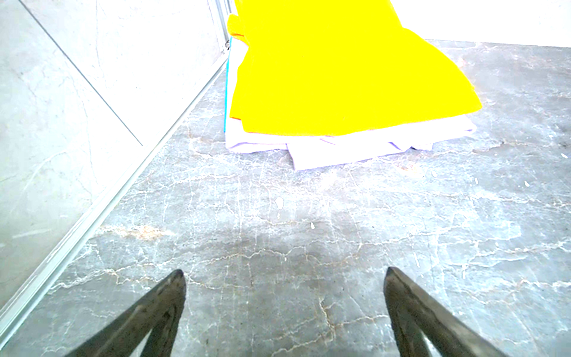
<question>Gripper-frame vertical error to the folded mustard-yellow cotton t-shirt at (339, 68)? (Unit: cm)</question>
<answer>8.4 up</answer>
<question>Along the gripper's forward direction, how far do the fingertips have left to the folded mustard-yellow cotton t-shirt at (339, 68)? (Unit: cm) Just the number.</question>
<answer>13.3</answer>
